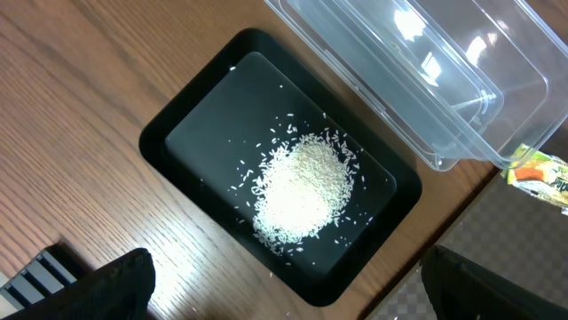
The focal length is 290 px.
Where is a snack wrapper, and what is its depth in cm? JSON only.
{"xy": [539, 178], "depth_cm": 35.9}
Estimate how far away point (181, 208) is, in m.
0.334
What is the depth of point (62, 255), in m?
0.313
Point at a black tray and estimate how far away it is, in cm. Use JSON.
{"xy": [253, 87], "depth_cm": 34.8}
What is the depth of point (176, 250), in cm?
33.2
